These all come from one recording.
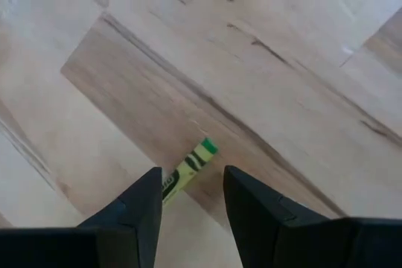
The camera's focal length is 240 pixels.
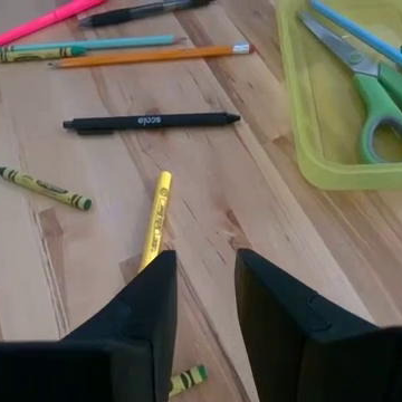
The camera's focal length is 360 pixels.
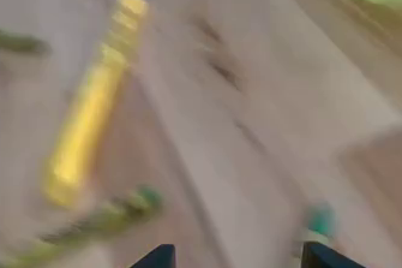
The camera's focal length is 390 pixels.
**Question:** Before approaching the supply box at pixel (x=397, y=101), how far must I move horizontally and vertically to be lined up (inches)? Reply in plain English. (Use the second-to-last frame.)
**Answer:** The in-plane displacement between the gripper axis and the supply box at pixel (x=397, y=101) amounts to 6 inches right and 1 inch up.

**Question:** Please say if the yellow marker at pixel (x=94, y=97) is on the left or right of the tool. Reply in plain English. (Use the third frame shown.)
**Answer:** To grasp the yellow marker at pixel (x=94, y=97), the jaws have to slide left.

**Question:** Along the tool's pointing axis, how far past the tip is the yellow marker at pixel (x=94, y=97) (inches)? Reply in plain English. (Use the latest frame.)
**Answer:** Projected onto the approach axis, the distance from the fingertips to the yellow marker at pixel (x=94, y=97) comes to 4 inches.

